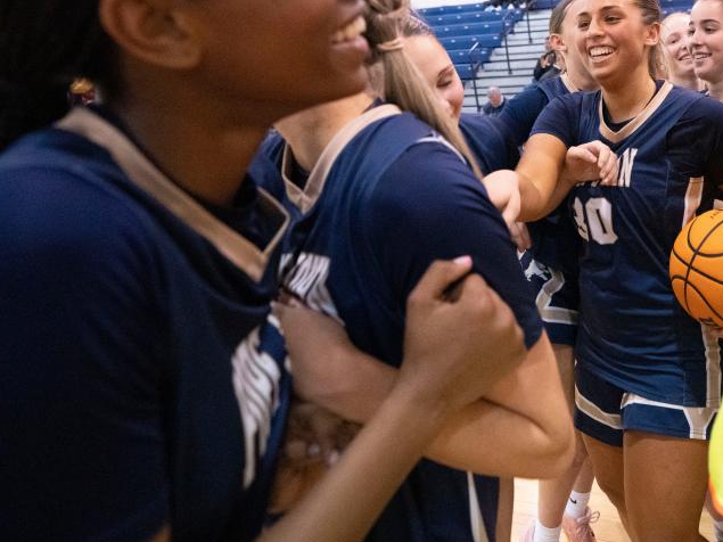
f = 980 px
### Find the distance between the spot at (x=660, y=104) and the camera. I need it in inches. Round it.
80 in.

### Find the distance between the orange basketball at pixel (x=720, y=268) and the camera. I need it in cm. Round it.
176 cm.

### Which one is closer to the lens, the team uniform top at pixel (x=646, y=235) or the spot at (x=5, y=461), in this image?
The spot at (x=5, y=461).

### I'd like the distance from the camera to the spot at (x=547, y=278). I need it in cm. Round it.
244 cm.

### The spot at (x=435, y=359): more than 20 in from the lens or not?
Yep.

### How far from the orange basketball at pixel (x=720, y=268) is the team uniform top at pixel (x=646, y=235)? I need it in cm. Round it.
26 cm.

